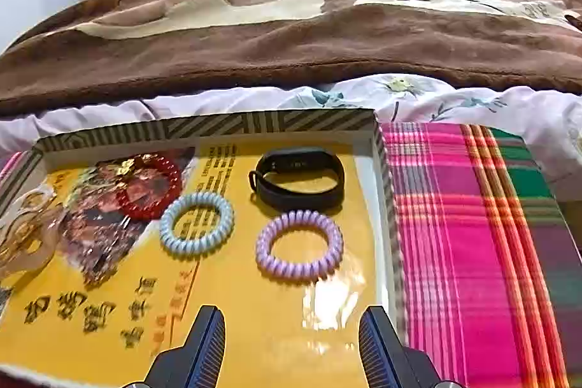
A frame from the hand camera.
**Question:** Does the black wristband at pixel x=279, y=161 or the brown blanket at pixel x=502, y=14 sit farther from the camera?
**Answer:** brown blanket

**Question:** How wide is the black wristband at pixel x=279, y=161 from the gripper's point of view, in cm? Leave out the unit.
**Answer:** 6.9

